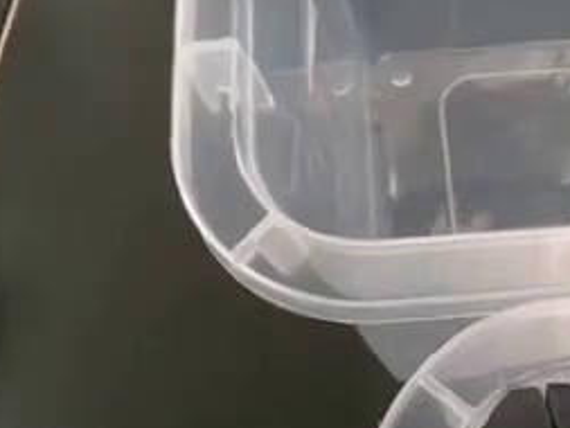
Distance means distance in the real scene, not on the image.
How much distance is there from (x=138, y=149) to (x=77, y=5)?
8.5 centimetres

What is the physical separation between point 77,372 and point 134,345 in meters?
0.021

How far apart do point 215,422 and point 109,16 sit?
193 mm

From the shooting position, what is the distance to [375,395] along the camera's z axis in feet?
0.823

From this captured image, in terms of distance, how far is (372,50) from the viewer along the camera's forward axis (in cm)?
31.4

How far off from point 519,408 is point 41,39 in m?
0.316

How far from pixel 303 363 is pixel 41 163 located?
0.460ft

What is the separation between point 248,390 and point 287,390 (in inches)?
0.54

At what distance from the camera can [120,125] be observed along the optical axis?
0.329 meters

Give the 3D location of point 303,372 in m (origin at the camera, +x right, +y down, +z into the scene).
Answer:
(0.007, 0.056, 0.261)

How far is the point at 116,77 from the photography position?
0.341 m

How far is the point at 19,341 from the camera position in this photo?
29.1cm

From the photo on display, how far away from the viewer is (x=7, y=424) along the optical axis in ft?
0.906

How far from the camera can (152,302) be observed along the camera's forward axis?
11.31 inches

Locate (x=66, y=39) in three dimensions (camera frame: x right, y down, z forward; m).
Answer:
(-0.091, -0.074, 0.356)

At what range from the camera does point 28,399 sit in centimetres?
27.9

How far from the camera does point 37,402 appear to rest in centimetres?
27.8

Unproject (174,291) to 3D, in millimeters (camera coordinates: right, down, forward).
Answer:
(-39, 30, 287)
